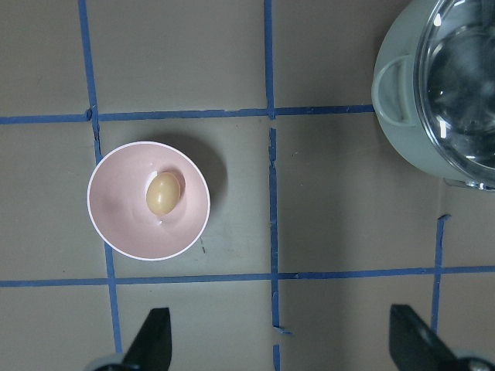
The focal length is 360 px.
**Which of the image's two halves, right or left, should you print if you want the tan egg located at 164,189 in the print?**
Left

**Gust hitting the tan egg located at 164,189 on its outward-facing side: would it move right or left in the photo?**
Right

